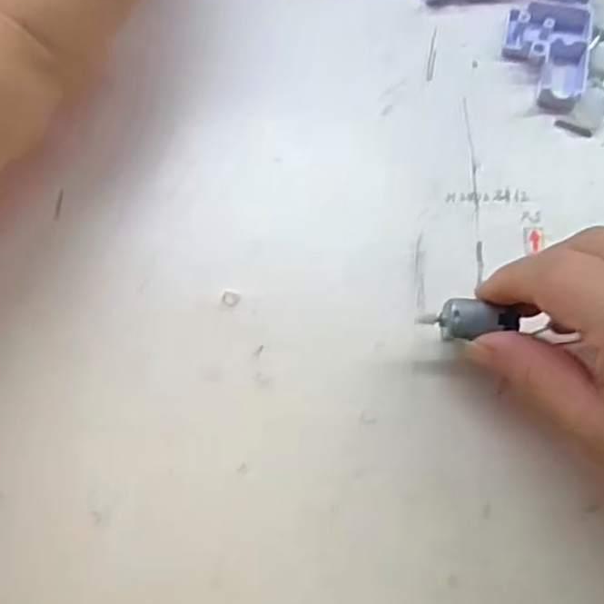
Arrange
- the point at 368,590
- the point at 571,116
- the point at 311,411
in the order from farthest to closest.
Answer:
the point at 571,116 → the point at 311,411 → the point at 368,590

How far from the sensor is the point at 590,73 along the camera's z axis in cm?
34.0

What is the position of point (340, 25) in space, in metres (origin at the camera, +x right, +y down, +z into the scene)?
(0.017, -0.126, 0.352)

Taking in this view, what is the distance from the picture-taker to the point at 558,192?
32.0cm

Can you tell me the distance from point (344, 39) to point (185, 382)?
0.582 ft

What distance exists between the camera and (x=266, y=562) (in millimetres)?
259

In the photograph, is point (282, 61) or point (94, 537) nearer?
point (94, 537)

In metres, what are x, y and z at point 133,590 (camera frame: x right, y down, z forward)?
(-0.063, 0.108, 0.259)

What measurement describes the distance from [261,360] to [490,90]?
161 millimetres

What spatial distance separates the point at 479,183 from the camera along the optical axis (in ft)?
1.051

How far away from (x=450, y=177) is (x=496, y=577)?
0.167m

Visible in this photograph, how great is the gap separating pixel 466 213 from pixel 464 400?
0.271 feet

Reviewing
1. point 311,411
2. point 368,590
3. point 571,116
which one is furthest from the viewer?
point 571,116

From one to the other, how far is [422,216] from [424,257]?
1.9 centimetres

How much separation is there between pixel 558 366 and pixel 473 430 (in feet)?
0.152

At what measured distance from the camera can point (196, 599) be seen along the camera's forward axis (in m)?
0.257

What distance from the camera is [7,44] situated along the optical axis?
264 mm

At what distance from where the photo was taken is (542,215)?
12.40 inches

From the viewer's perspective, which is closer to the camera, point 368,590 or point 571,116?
point 368,590

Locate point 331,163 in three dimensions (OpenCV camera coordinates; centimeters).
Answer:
(1.2, -5.9, 32.4)

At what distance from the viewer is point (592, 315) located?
222 mm

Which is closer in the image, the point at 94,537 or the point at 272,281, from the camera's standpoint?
the point at 94,537

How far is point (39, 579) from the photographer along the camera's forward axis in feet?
0.852
